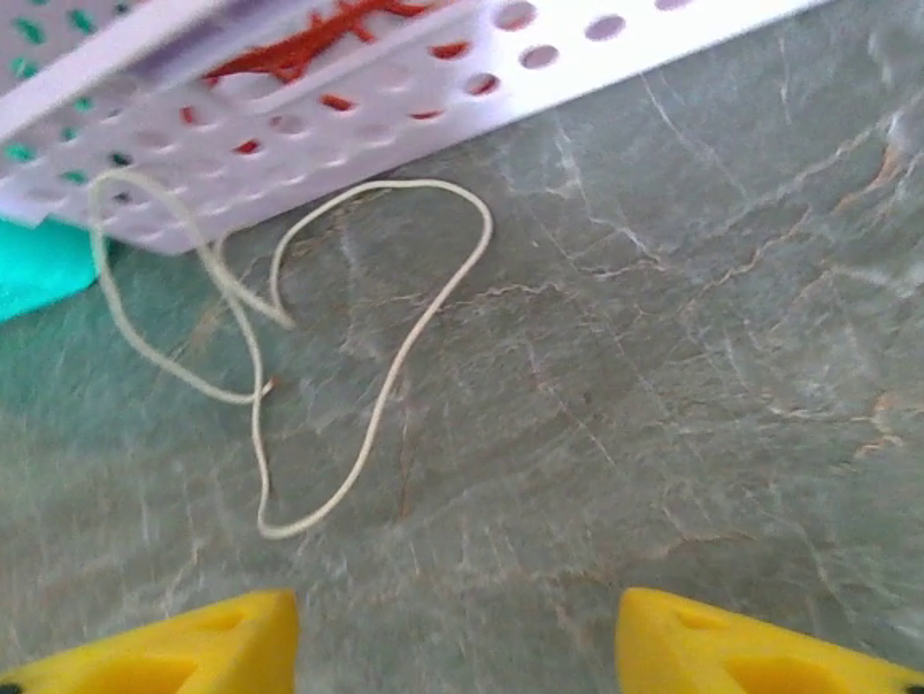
[request] If the white basket seen at 54,104 slid sideways at a constant speed, which way, right or left, would get it out of the photo sooner?
Options: right | left
[reply] left
[request] After mirroring the image top-to-bottom, is the teal basket seen at 0,270 on the right or left side?
Options: right | left
[reply] left
